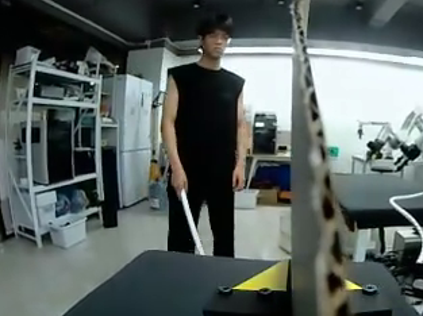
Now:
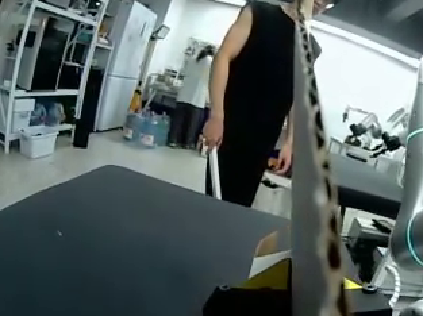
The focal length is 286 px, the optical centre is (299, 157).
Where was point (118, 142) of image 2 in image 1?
[146, 213]
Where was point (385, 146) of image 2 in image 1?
[406, 157]
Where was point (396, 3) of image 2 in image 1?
[376, 8]
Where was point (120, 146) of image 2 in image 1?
[150, 217]
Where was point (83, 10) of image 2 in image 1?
[79, 95]
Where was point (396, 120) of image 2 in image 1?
[410, 126]
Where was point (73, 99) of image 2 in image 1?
[93, 182]
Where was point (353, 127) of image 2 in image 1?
[370, 144]
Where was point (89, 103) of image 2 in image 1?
[109, 182]
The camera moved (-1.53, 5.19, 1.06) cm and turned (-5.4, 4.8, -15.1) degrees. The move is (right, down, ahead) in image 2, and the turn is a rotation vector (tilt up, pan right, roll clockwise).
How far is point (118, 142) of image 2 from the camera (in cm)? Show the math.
Same point in image 1: (146, 213)
Lens distortion: too large to triangulate
Depth by eye ≈ 319.0 cm
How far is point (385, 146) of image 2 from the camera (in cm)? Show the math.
Same point in image 1: (406, 157)
Lens distortion: too large to triangulate
Depth by eye ≈ 152.2 cm
